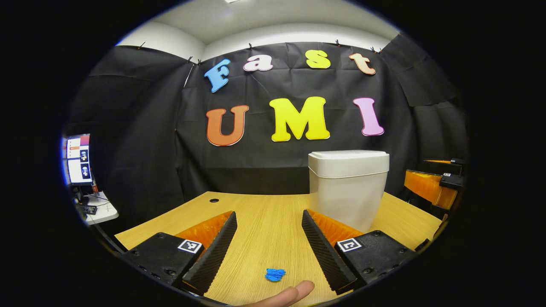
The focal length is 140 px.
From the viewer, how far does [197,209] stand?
51.4 cm

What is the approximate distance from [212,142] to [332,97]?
80.1cm

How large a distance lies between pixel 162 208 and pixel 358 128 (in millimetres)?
1351

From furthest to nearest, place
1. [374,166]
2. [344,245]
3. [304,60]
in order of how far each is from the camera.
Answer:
[304,60] → [374,166] → [344,245]

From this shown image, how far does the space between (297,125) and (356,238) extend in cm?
73.5

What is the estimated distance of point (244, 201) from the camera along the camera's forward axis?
25.56 inches

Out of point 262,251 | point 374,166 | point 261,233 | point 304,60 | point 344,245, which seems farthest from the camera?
point 304,60

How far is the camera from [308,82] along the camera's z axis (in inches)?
29.06

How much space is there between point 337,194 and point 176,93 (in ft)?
3.822

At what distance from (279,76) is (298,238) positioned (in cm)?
97.3

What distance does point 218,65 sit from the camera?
0.777 meters

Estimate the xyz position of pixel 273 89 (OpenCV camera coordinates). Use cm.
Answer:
(1.1, -49.0, 76.5)

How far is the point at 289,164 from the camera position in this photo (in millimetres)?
733

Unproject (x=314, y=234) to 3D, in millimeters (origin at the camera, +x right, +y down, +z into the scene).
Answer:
(38, 78, 100)

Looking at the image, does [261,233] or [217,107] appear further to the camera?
[217,107]

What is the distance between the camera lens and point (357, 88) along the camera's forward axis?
65.5cm

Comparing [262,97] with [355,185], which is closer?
[355,185]

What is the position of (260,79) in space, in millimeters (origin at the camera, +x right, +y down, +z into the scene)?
(-73, -589, 769)

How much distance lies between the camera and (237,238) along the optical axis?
0.341m

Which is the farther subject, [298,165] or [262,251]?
[298,165]

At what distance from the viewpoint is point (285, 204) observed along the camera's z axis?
0.602 meters

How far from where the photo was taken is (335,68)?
688mm

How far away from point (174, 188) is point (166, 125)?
0.488 metres
